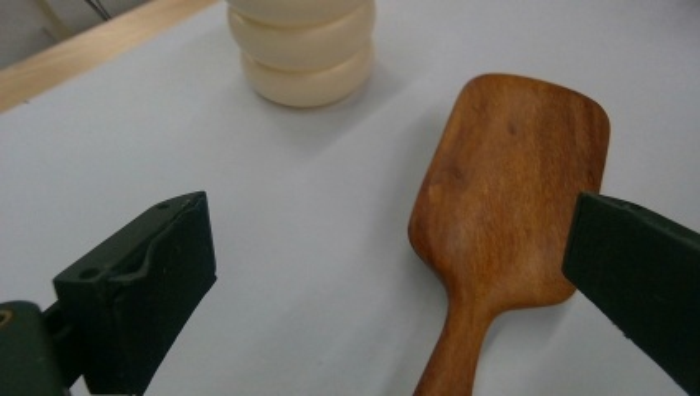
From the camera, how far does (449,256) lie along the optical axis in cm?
16.8

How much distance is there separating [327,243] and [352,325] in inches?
1.98

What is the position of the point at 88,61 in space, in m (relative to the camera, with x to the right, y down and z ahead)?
(-0.257, -0.134, 0.349)

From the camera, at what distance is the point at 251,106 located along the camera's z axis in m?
0.28

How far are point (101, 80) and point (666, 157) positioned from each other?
441mm

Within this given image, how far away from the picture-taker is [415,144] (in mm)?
255

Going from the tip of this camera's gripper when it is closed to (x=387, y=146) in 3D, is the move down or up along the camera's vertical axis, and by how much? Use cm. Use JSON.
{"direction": "up", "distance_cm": 3.9}

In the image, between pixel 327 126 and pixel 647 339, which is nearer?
pixel 647 339

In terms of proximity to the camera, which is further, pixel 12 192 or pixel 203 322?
pixel 12 192

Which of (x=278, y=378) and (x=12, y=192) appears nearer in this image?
(x=278, y=378)

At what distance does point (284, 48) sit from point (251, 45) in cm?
2.4

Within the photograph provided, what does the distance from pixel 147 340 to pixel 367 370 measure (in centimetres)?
13.2

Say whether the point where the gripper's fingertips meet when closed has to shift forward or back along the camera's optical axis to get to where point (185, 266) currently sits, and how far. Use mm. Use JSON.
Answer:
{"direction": "back", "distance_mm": 33}

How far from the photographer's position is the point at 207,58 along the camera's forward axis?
0.32 meters

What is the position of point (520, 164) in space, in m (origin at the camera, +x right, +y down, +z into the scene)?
(0.088, -0.018, 0.185)

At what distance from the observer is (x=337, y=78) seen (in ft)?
0.84

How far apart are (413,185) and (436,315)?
3.32 inches

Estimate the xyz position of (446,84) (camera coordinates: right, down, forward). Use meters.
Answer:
(0.077, -0.091, 0.288)

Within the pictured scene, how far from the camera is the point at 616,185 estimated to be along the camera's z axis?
230 mm

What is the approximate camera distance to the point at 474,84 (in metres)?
0.21

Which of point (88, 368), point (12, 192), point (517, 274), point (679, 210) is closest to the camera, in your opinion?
point (88, 368)

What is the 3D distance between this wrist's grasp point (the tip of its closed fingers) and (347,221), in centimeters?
11.1

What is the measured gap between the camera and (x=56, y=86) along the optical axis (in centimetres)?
30.5

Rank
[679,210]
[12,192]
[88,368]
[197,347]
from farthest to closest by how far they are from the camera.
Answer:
1. [12,192]
2. [679,210]
3. [197,347]
4. [88,368]

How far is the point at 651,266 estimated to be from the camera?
2.82 inches

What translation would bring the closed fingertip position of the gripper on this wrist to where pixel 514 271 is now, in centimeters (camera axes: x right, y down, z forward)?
(6.5, 3.1, 5.1)

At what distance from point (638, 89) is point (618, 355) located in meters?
0.21
